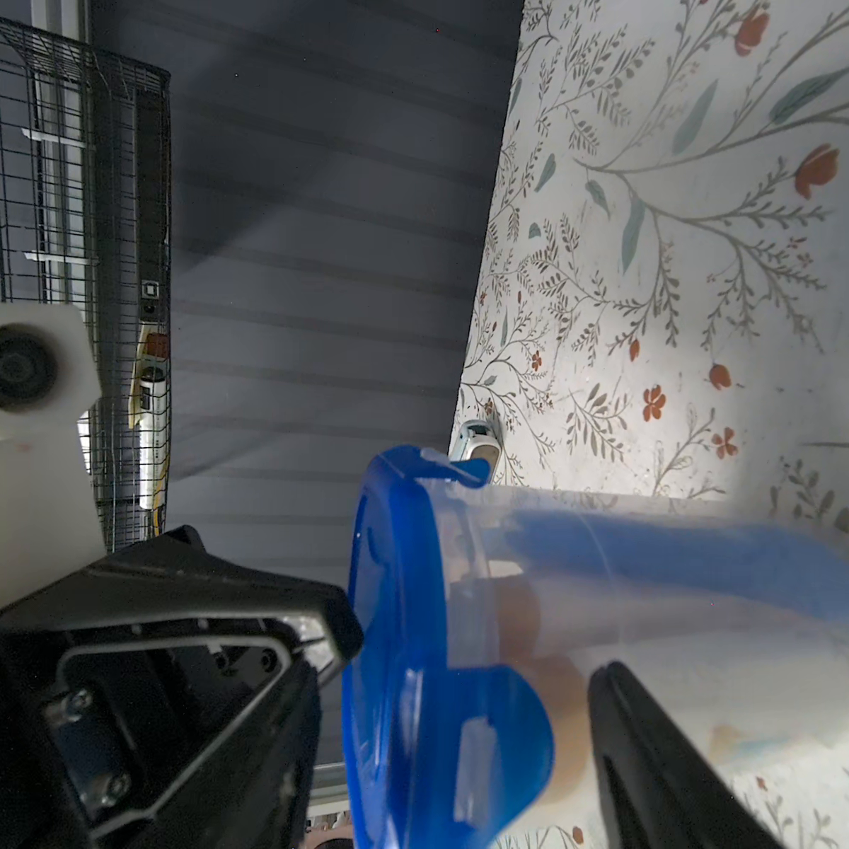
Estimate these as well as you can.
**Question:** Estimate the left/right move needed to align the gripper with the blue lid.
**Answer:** left: 0.006 meters

